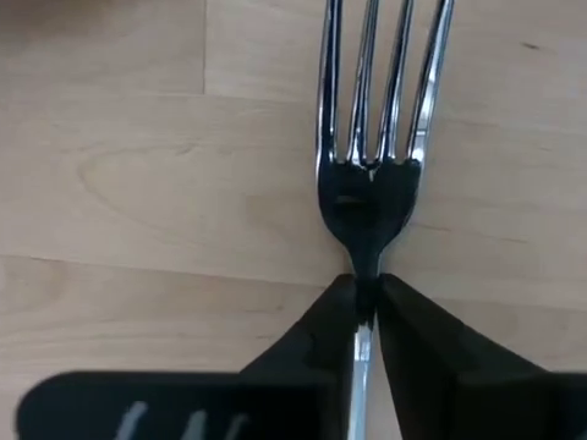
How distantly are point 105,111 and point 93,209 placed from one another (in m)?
0.022

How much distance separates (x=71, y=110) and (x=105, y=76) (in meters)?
0.011

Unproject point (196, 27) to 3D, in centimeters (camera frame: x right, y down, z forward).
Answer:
(-1.9, -3.8, 7.9)

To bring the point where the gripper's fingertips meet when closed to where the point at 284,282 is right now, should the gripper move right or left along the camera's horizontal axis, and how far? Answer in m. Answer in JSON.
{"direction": "left", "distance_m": 0.021}

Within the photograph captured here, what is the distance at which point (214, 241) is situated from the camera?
0.305ft

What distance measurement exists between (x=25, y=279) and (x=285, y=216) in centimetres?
6.4

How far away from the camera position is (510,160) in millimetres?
83

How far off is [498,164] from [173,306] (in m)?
0.082

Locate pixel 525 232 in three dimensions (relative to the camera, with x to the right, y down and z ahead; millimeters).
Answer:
(54, 3, 88)

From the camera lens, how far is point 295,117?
8.4cm

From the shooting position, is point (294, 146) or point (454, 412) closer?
point (454, 412)

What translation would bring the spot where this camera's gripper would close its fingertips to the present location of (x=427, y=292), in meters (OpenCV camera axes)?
(0.013, -0.001, -0.014)

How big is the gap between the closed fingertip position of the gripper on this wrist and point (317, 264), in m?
0.022

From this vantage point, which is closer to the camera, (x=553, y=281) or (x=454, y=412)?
(x=454, y=412)

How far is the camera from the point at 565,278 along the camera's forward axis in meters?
0.090

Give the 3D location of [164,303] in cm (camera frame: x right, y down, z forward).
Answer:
(-3.1, 2.0, 9.9)

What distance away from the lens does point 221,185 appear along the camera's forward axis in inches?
3.50

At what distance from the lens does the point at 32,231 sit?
0.311 feet

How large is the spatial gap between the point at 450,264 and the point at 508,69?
4.4 cm

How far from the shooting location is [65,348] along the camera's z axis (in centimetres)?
10.4

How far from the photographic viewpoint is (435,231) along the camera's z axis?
0.089m

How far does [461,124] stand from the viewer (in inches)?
3.22

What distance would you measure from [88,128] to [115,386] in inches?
2.61

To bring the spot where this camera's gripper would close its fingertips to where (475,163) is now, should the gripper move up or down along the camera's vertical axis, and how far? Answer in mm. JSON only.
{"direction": "up", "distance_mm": 32}
